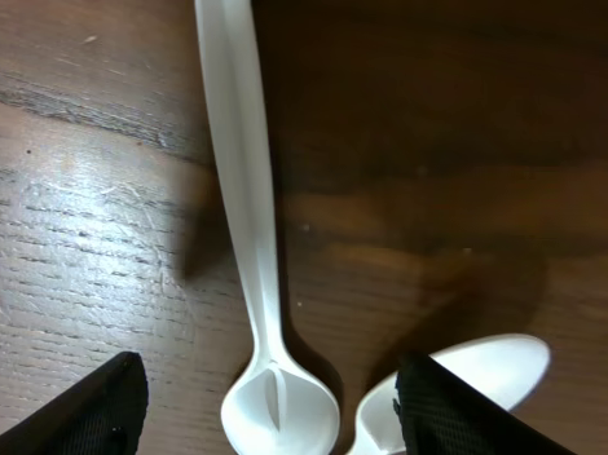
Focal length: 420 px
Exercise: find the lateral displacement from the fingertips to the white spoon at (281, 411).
right by 0.5cm
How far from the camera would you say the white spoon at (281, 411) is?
13.1cm
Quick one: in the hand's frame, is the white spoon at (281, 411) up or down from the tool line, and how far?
down by 3.5cm
